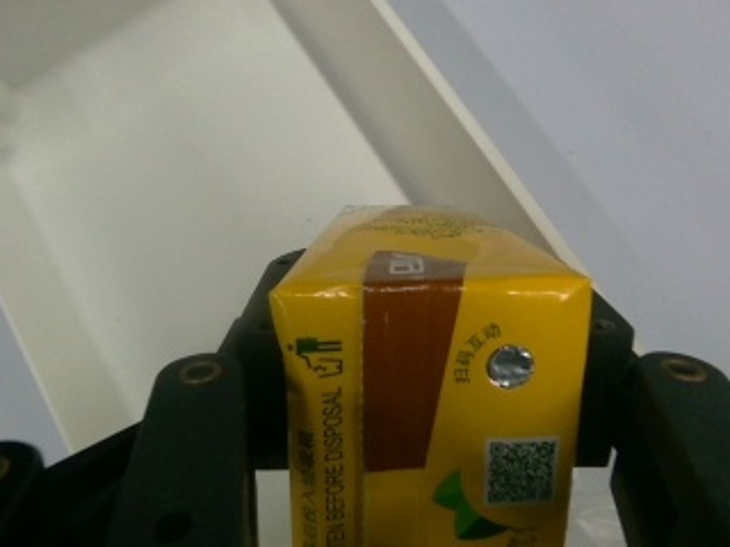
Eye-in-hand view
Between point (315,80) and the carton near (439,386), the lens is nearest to the carton near (439,386).
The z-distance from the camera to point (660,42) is 0.243 metres.
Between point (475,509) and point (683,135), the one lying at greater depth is point (683,135).
